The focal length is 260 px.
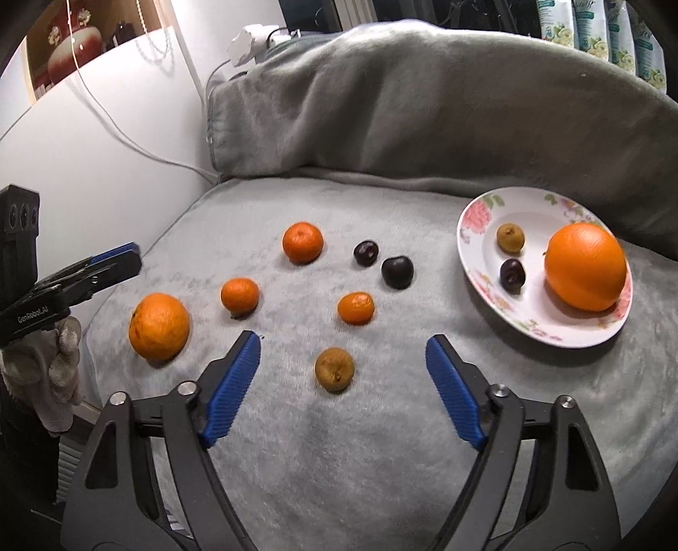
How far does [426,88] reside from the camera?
206 mm

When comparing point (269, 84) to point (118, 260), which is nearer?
point (118, 260)

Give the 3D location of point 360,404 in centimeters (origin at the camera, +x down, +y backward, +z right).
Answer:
(8.8, -15.2, 1.3)

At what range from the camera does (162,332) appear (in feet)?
0.633

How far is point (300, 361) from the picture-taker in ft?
0.607

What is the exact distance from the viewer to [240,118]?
14.55 inches

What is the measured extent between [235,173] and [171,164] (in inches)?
5.30

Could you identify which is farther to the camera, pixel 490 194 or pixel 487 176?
pixel 487 176

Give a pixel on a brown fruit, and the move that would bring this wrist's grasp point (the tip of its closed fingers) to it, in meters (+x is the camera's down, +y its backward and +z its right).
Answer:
(334,368), offset (0.027, -0.028, -0.005)

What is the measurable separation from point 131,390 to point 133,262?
0.165 meters

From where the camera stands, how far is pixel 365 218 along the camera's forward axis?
285 mm

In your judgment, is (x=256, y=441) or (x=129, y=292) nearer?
(x=256, y=441)

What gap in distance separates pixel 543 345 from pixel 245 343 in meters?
0.191

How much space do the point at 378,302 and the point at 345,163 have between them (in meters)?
0.232

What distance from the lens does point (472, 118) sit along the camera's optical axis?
0.682 ft

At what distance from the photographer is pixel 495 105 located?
0.184 m

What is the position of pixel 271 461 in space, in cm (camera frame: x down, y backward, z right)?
(12.8, -13.2, -4.5)

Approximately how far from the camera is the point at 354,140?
1.036 ft

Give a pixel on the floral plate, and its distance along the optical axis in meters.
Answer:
[479, 272], 0.173 meters
